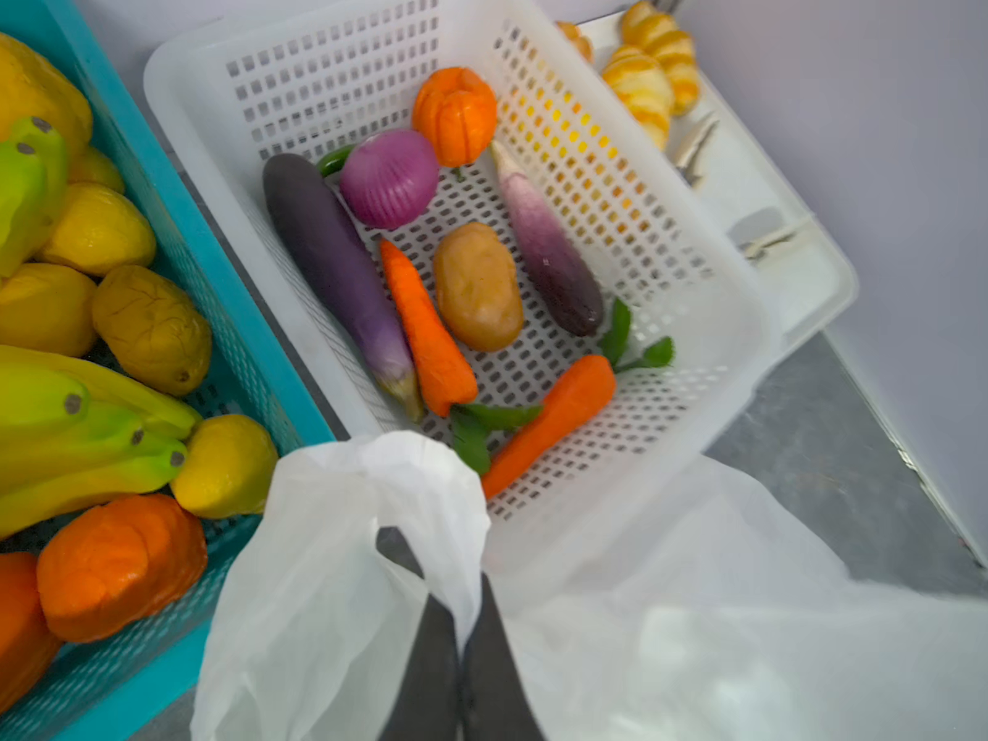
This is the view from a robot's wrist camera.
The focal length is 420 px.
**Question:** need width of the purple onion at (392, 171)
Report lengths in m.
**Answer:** Around 0.071 m across.

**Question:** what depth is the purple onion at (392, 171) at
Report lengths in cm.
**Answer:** About 28.5 cm from the camera.

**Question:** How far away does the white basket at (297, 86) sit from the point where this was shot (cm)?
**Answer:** Roughly 29.0 cm.

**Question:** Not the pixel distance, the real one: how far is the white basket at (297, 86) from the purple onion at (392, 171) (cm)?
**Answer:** The distance is about 8.9 cm.

